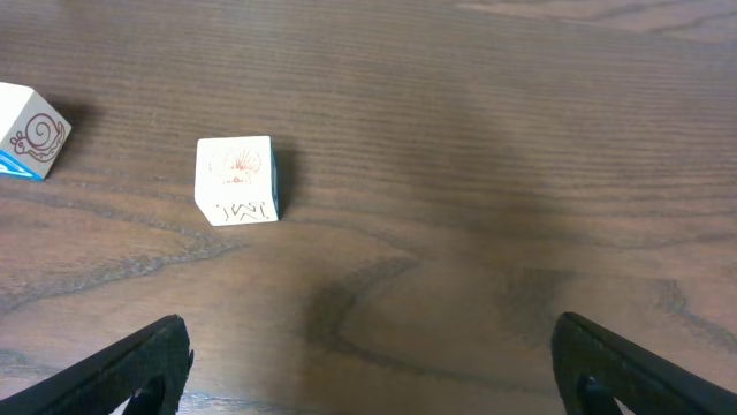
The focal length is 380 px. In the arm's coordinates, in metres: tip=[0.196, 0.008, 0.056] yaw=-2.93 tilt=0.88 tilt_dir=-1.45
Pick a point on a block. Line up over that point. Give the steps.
Block: at (35, 128)
Going straight down, the gripper lands at: (348, 359)
Offset right in the picture ≈ -0.139 m
Offset up in the picture ≈ 0.089 m
Picture right, in the arm's axes = (cos(yaw), sin(yaw)) = (cos(-2.93), sin(-2.93)) = (-0.978, -0.210)
Picture up, in the arm's axes = (-sin(yaw), cos(yaw)) = (0.210, -0.978)
Move = offset right × picture right + offset up × picture up = -0.139 × (-0.978, -0.210) + 0.089 × (0.210, -0.978) = (0.155, -0.058) m
New position = tip + move = (0.196, 0.008) + (0.155, -0.058) = (0.351, -0.050) m
Distance to move = √(0.155² + (-0.058)²) = 0.165 m
Lined up to begin with (within 0.02 m)? 0.165 ≥ 0.02, so no
